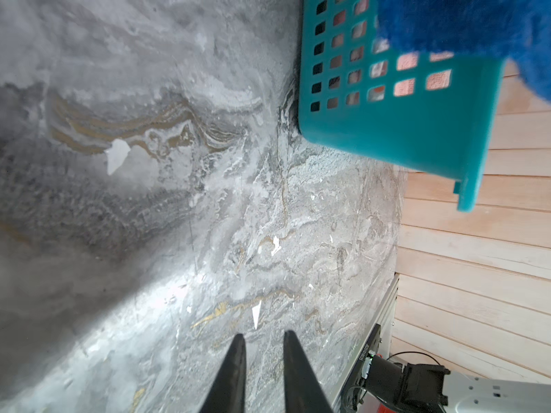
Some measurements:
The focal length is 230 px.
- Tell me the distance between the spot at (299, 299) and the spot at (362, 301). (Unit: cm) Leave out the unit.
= 23.7
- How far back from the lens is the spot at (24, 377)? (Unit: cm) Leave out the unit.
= 7.1
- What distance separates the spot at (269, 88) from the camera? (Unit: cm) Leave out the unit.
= 14.7
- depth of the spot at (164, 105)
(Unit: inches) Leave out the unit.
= 3.8
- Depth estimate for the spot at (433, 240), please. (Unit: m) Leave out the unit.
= 0.636
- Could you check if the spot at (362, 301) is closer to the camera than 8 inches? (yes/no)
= no
